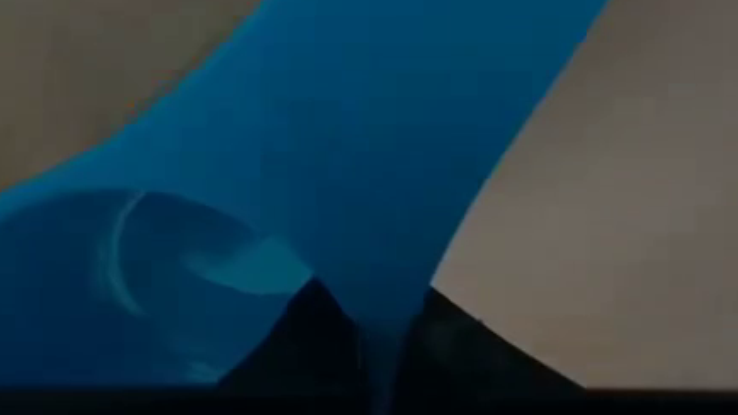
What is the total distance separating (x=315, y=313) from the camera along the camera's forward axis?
77 mm

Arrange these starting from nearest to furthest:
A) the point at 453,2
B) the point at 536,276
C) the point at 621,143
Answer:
the point at 453,2 → the point at 621,143 → the point at 536,276

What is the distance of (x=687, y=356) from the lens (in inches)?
6.60

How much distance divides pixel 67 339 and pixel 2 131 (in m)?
0.047

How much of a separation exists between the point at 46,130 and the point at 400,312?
80 millimetres

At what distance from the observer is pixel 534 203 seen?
12.5 centimetres

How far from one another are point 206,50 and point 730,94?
0.097 m

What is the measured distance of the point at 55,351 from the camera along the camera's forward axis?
115 millimetres

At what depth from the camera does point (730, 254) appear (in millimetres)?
139

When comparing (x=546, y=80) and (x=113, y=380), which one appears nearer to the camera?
(x=546, y=80)

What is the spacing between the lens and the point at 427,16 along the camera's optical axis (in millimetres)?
88

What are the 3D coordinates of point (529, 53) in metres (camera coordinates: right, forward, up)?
(0.026, 0.093, 0.025)

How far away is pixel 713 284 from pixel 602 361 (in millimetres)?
38

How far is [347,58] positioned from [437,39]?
1.5 centimetres

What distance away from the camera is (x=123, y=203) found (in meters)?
0.113

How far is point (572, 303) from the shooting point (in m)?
0.150

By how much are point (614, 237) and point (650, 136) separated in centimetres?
2.8

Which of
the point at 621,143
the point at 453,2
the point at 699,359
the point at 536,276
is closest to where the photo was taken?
the point at 453,2

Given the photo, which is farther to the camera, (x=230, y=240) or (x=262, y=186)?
(x=230, y=240)

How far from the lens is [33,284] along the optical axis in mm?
110

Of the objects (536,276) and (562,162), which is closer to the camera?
(562,162)

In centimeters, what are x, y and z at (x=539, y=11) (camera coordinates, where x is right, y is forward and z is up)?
(2.7, 9.0, 3.2)

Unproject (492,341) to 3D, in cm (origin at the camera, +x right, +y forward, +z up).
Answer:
(1.6, 7.3, -1.7)
